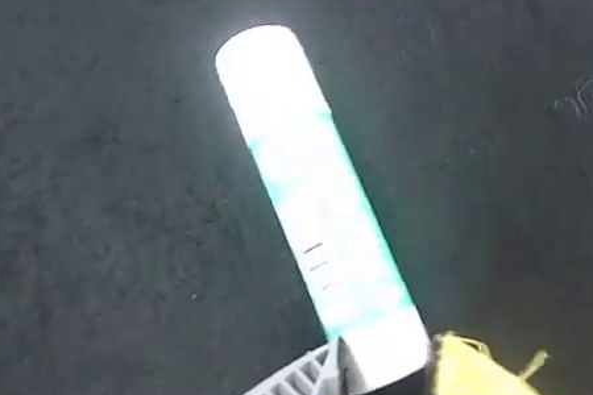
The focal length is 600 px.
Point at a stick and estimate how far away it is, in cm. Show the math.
Position in the image: (316, 200)
Edges: (244, 30), (396, 379)
Apparent size = √((396 − 244)² + (379 − 30)²) = 381 px
Real size ≈ 9.3 cm
Distance = focal length × real size ÷ apparent size = 600 × 9.3 ÷ 381 = 14.6 cm
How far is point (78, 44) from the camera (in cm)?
16.7
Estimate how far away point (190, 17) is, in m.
0.172
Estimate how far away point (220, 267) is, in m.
0.159
